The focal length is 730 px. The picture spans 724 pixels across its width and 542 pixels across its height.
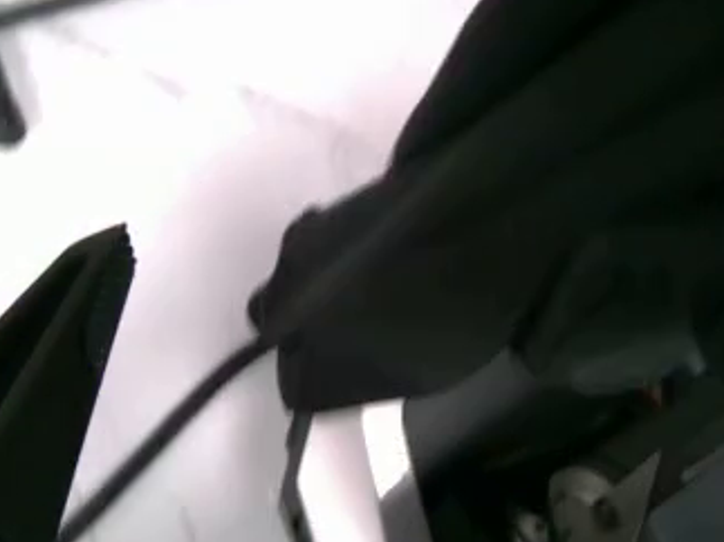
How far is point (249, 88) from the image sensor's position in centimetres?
83.7

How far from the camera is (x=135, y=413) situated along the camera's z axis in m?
0.743

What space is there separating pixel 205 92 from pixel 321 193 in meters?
0.177

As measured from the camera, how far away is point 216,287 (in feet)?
2.572

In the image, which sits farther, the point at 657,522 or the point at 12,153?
the point at 12,153

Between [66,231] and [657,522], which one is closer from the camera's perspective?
[657,522]

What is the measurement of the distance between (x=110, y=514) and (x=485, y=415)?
402 millimetres

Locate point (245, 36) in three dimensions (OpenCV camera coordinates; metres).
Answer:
(-0.136, -0.275, 0.851)

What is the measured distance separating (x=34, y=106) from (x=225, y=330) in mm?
325

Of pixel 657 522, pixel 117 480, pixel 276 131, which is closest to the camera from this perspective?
pixel 657 522

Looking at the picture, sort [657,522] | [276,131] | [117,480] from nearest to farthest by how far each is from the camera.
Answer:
[657,522]
[117,480]
[276,131]

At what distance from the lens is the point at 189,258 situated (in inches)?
30.94

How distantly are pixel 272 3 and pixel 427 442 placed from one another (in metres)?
0.578

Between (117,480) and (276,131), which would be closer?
(117,480)

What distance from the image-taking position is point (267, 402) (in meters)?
0.758

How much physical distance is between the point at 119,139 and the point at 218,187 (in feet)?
0.394

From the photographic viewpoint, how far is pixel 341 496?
20.40 inches

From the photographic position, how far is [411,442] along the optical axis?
52.8 cm

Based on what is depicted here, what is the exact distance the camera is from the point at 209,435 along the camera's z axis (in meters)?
0.744

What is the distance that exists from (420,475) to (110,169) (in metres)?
0.485

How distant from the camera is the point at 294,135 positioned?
2.742ft

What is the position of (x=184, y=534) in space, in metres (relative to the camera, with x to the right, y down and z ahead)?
(-0.176, 0.263, 0.723)

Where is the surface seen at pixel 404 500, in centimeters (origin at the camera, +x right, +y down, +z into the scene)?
(3.1, 16.4, 51.8)
